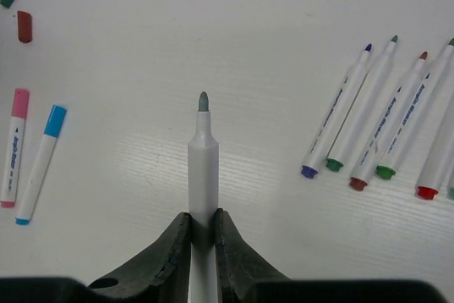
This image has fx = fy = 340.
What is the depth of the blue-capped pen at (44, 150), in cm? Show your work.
Actual size: about 12.1 cm
Opposite edges: (20, 225), (60, 106)
Size in pixels = sqrt((60 - 20)^2 + (225 - 106)^2) = 126 px
Depth = focal length * actual size / size in pixels = 340 * 12.1 / 126 = 32.7 cm
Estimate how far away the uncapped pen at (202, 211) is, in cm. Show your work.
Actual size: about 1.1 cm
Opposite edges: (188, 211), (215, 211)
Size in pixels = 215 - 188 = 27 px
Depth = focal length * actual size / size in pixels = 340 * 1.1 / 27 = 13.9 cm
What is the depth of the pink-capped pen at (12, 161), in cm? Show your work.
Actual size: about 12.1 cm
Opposite edges: (6, 208), (22, 89)
Size in pixels = sqrt((22 - 6)^2 + (208 - 89)^2) = 120 px
Depth = focal length * actual size / size in pixels = 340 * 12.1 / 120 = 34.3 cm
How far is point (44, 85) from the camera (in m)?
0.337
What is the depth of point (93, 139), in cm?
31.4
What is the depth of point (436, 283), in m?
0.228
